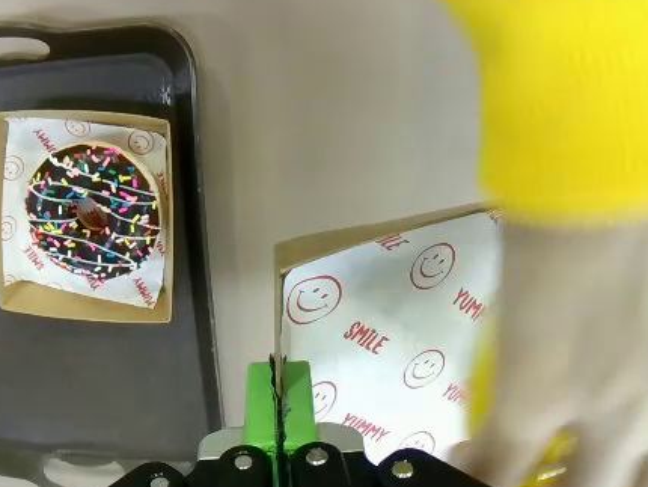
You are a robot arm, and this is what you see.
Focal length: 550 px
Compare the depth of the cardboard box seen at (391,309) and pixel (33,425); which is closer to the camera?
The cardboard box seen at (391,309)
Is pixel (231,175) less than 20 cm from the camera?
No
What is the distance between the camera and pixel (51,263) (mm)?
340 mm
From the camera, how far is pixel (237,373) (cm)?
43.1 cm
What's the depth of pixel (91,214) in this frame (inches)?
12.8 in
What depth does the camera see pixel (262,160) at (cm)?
36.9 cm
